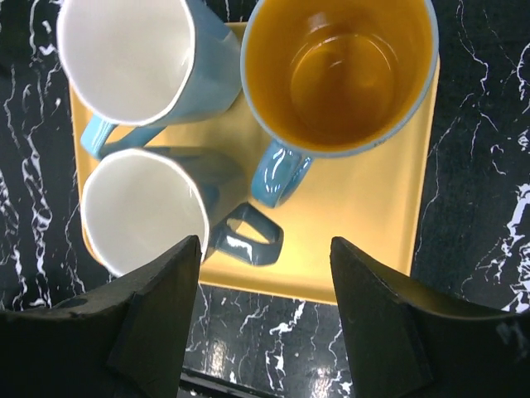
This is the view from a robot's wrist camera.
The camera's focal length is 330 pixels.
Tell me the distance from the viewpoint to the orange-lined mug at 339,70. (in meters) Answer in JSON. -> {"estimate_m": 0.240}
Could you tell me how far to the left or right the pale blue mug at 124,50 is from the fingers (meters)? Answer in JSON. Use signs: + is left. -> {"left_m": 0.075}
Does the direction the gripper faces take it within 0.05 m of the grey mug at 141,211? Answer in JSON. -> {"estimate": false}
